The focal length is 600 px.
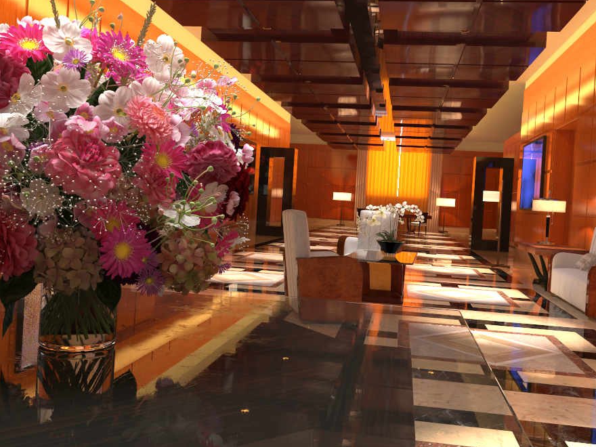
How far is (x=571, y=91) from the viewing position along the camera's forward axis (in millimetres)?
9877

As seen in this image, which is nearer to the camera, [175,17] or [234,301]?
[234,301]

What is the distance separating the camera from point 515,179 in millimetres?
18072

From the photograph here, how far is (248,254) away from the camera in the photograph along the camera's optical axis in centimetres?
1114

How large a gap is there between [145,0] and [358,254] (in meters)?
5.88

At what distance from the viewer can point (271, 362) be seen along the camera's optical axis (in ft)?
3.70

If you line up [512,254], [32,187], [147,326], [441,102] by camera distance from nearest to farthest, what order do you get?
1. [32,187]
2. [147,326]
3. [441,102]
4. [512,254]

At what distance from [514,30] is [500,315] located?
140 inches

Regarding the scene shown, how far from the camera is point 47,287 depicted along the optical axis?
1.05 metres

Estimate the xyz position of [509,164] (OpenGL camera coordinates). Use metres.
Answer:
(5.61, 1.55, -15.72)

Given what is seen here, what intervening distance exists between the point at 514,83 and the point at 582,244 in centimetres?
670

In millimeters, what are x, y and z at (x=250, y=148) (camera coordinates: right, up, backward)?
(-105, 165, -1321)

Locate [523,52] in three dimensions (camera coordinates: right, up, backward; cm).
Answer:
(314, 237, -819)

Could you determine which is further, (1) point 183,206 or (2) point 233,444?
(1) point 183,206

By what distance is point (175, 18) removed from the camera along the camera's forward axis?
7.66 meters

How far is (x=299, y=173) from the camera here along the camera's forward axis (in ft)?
93.3

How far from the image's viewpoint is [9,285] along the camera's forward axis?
1005 millimetres

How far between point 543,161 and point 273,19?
662 cm

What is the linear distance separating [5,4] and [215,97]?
6351 millimetres

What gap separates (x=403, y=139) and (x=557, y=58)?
874 cm

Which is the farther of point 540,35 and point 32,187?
point 540,35

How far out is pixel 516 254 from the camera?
46.3 ft

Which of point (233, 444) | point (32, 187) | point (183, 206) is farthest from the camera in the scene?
point (183, 206)
